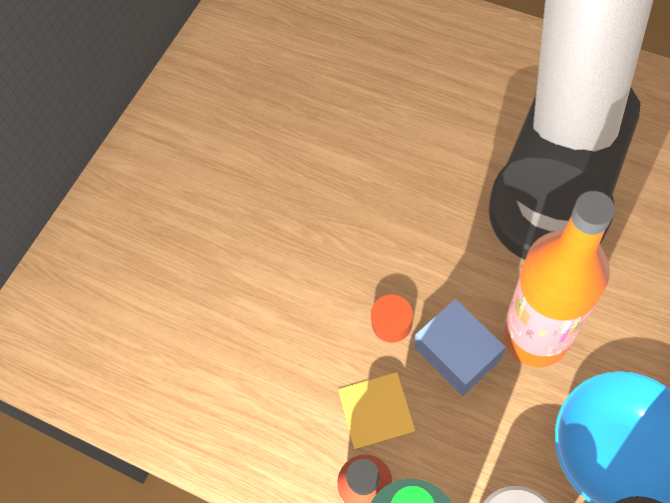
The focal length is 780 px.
Ranking the bottle at (559, 284) and pixel (109, 236) by depth, the farther comes out as pixel (109, 236).
Seen from the camera, the bowl at (628, 440) lies at a depth of 81.0 centimeters.
The block at (459, 346) has a depth from the camera of 82.5 centimeters.
Given pixel (415, 53) and pixel (521, 248), the farther one from the lens is pixel (415, 53).
In camera coordinates, pixel (207, 334) has a depth of 90.4 centimeters.
